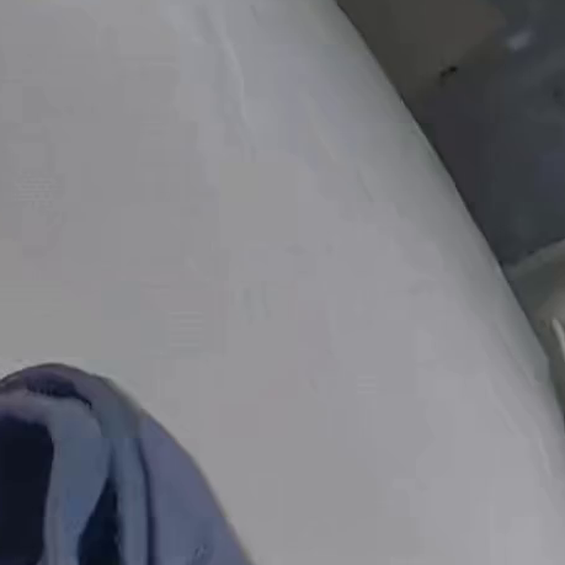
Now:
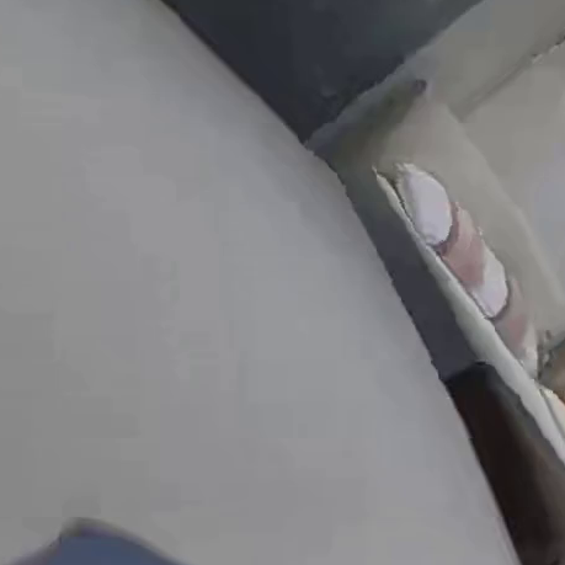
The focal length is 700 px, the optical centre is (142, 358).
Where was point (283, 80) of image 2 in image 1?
[489, 209]
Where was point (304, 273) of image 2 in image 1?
[516, 458]
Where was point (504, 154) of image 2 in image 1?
out of view
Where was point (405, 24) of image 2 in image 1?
out of view
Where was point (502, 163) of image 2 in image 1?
out of view
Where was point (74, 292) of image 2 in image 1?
[412, 496]
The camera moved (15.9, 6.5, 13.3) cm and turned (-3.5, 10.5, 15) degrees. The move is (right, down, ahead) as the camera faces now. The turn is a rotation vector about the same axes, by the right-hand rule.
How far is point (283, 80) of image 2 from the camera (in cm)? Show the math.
Same point in image 1: (489, 209)
Lens distortion: too large to triangulate
Estimated depth ≈ 296.8 cm
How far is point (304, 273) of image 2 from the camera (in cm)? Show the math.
Same point in image 1: (516, 458)
Lens distortion: too large to triangulate
Estimated depth ≈ 78.6 cm
